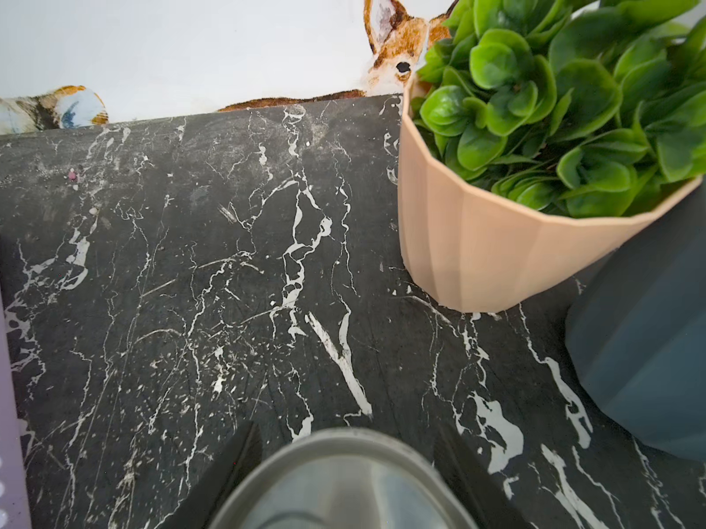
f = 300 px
**Question:** How far is the peach pot at x=485, y=250 from the fingertips, broken down into sideways, up-down and forward-back?
[1] left 6.7 cm, down 3.0 cm, forward 7.2 cm [2] left 6.7 cm, up 3.0 cm, forward 7.2 cm [3] right 6.7 cm, up 3.0 cm, forward 7.2 cm [4] right 6.7 cm, down 3.0 cm, forward 7.2 cm
**Answer:** 3

**Question:** how to center the jaws on the blue pot at x=676, y=318? left or right, up or down, how much
[1] right 13.7 cm, up 1.5 cm [2] left 13.7 cm, up 1.5 cm
**Answer:** 1

**Question:** what is distance of the blue pot at x=676, y=318 to the camera
[1] 12.4 cm [2] 23.1 cm [3] 79.9 cm [4] 42.9 cm
**Answer:** 1

